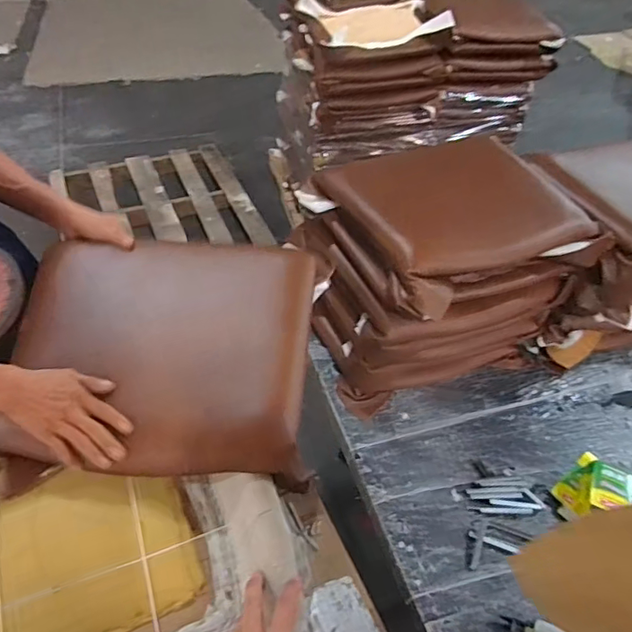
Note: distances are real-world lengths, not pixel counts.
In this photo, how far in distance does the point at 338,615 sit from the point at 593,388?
3.129ft

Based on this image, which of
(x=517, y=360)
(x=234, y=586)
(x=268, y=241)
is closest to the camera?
(x=234, y=586)

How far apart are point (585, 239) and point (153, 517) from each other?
967 mm

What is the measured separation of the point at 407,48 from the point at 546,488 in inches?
66.16

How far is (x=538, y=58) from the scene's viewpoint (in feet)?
7.426

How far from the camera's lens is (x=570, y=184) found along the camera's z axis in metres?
1.222

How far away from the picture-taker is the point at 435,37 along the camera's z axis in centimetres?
204.5

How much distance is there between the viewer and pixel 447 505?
1082mm

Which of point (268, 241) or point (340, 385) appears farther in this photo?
point (268, 241)

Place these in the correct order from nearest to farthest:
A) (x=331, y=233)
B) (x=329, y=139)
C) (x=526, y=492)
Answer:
(x=526, y=492) → (x=331, y=233) → (x=329, y=139)

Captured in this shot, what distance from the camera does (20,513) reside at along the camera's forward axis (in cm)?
64.5

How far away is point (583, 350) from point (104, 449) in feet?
3.735

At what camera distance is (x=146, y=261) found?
92.2cm

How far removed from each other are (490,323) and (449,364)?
5.58 inches

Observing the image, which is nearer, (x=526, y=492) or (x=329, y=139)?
(x=526, y=492)

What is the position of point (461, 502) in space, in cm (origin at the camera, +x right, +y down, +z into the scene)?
(30.0, 38.8, 108.6)

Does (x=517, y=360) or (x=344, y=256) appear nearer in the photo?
(x=344, y=256)

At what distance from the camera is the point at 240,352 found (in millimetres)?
833

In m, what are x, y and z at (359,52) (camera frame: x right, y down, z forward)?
(0.153, -0.965, 1.988)

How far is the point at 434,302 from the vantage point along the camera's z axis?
3.268ft

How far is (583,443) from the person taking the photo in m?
1.207

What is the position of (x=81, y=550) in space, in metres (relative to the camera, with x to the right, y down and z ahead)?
(-0.320, 0.320, 0.669)

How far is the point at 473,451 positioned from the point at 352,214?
1.917 ft
